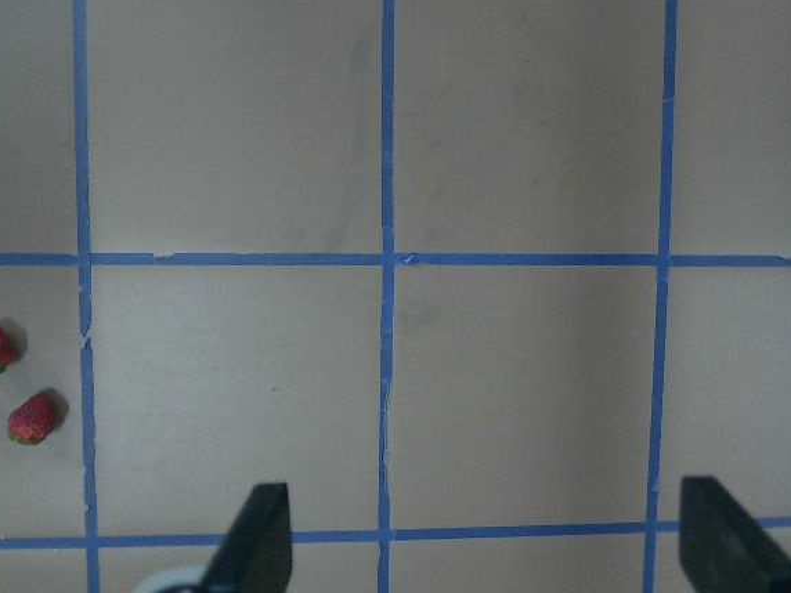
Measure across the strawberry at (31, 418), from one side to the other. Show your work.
Actual span ≈ 3.1 cm
Edges: (21, 405), (46, 436)
Span in pixels = √((46 - 21)² + (436 - 405)²) = 40 px
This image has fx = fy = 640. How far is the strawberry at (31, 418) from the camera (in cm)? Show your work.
Depth = focal length · actual span / span in pixels = 640 · 3.1 / 40 = 49.6 cm
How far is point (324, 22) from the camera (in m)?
0.51
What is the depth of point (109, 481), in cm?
52.2
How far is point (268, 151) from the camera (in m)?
0.52
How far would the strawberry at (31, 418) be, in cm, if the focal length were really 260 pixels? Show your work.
Depth = focal length · actual span / span in pixels = 260 · 3.1 / 40 = 20.1 cm
